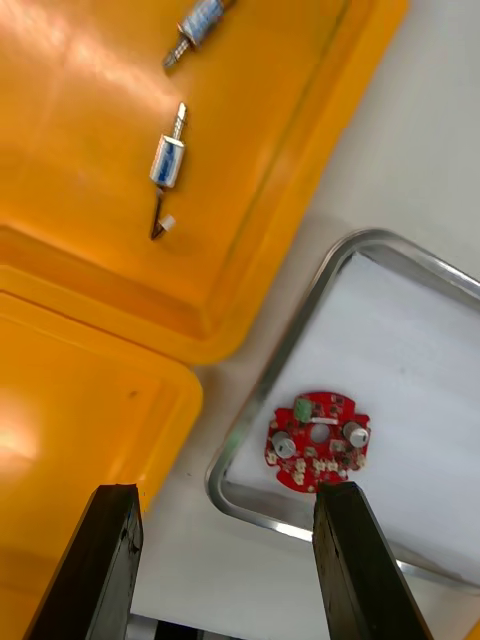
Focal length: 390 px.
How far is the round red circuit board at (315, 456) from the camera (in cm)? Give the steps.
Actual size ≈ 9.1 cm
Edge pixels: (310, 494), (324, 392)
Size in the image = sqrt((324 - 310)^2 + (494 - 392)^2) = 103 px
Distance from the camera = focal length * actual size / size in the image = 390 * 9.1 / 103 = 34.5 cm
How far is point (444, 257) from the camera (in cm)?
31.9
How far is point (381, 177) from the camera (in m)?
0.30
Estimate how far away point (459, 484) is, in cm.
37.6
